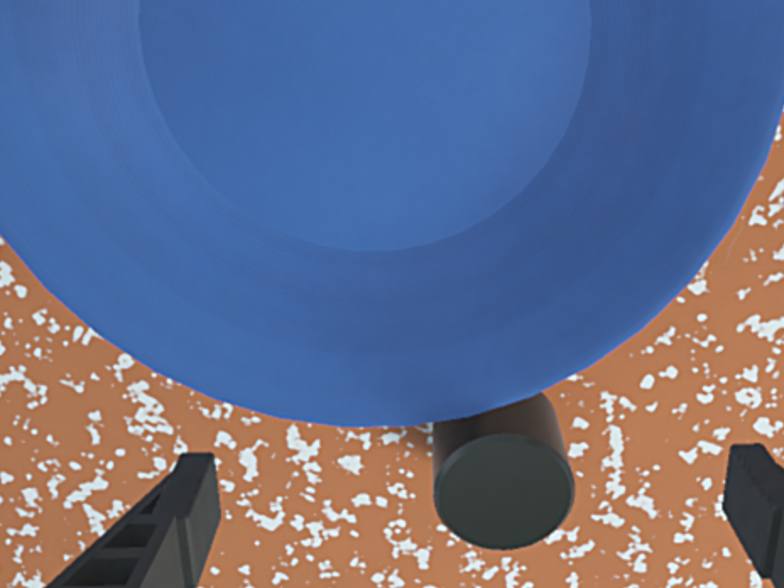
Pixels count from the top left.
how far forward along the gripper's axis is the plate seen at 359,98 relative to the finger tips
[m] About 0.066 meters
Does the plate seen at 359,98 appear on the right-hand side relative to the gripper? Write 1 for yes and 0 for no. 0
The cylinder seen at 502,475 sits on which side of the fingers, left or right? Right
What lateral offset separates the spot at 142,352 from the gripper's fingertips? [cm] 7.7 centimeters left
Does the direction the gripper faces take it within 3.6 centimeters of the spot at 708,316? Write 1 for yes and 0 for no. 0
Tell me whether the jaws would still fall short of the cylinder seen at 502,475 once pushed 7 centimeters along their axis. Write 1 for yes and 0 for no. 0
